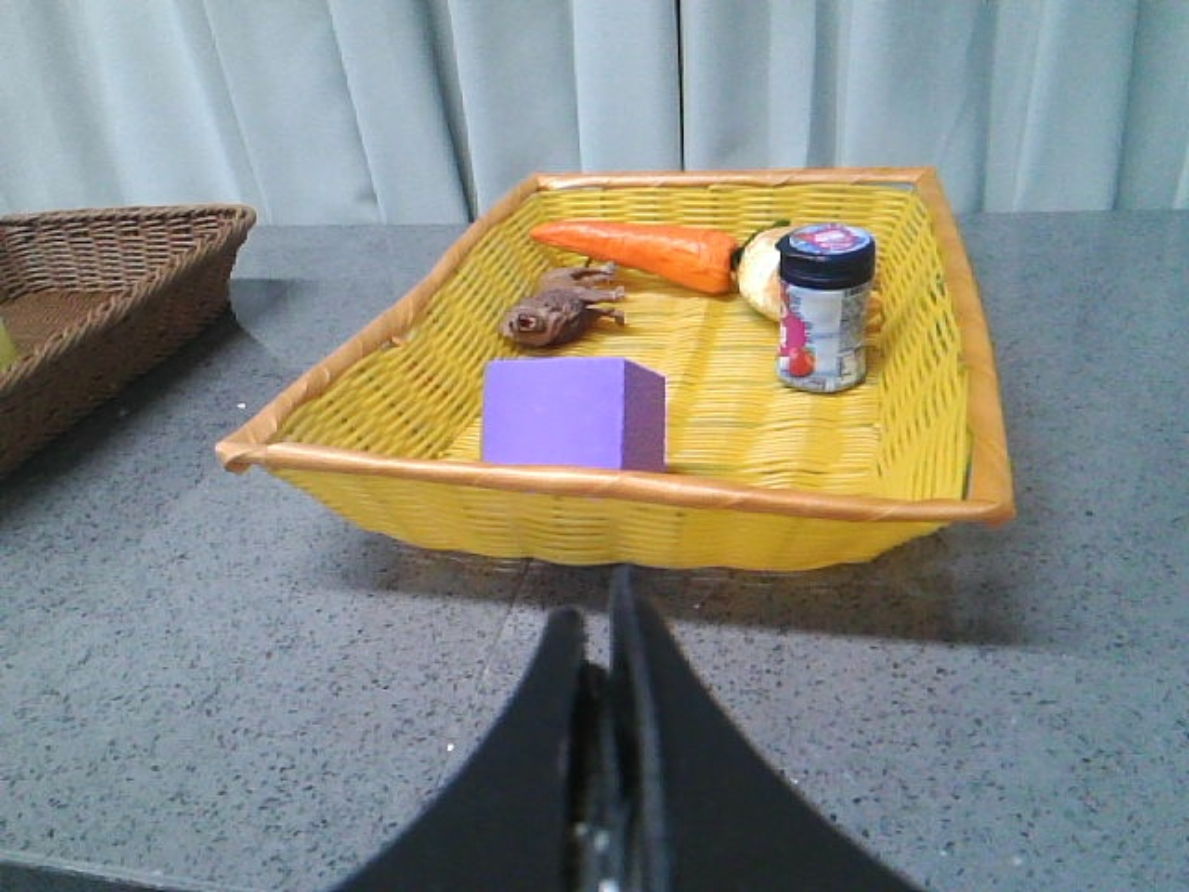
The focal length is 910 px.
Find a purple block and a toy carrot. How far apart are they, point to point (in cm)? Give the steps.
Purple block: at (571, 413), depth ≈ 34.7 cm
Toy carrot: at (636, 253), depth ≈ 60.3 cm
Gap across the image ≈ 11.5 cm
Depth gap = 60.3 − 34.7 = 25.6 cm
Distance = √(gap across the image² + depth gap²) = √(11.5² + 25.6²) = 28.1 cm
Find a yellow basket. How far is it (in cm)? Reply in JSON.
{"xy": [632, 495], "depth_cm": 31.7}
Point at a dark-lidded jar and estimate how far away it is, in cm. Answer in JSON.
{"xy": [822, 307], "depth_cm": 46.1}
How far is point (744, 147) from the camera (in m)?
0.760
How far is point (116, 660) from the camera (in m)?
0.370
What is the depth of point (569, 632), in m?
0.103
